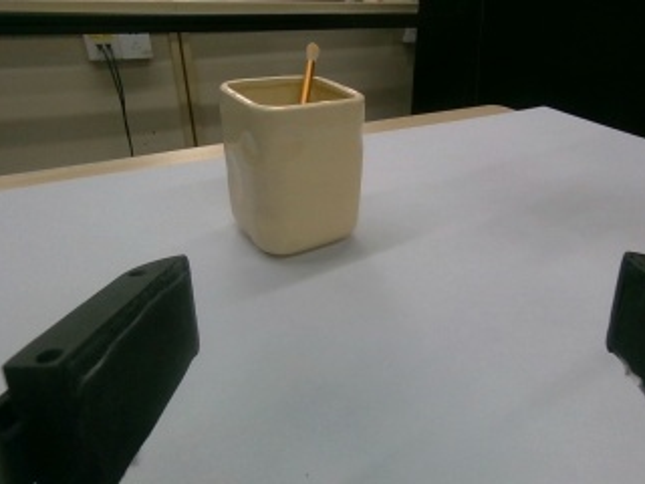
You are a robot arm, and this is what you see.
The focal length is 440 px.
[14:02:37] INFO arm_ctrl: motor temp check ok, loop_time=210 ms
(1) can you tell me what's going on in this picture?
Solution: a cream, squarish cup with a thin orange-brown stick poking out of it stands on a pale tabletop. two dark gripper fingers come in from the left and right edges. behind the table there's a beige wall or panel with a white socket and dark cables.
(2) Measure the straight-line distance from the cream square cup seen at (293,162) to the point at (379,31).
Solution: distance from the cream square cup seen at (293,162) to the point at (379,31) is roughly 1.689 m
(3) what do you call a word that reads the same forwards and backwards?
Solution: it's called a palindrome.
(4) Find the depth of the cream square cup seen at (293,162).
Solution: The camera sees the cream square cup seen at (293,162) at a depth of 0.279 m.
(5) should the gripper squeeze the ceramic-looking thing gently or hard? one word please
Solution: gently
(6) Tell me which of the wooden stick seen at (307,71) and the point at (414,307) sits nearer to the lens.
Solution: Comparing the wooden stick seen at (307,71) and the point at (414,307), the smaller distance from the camera belongs to the point at (414,307).
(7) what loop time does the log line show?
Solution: 210 ms
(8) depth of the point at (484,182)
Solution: The distance between the lens and the point at (484,182) is 0.443 m.
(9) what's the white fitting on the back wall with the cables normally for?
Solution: plugging in cables
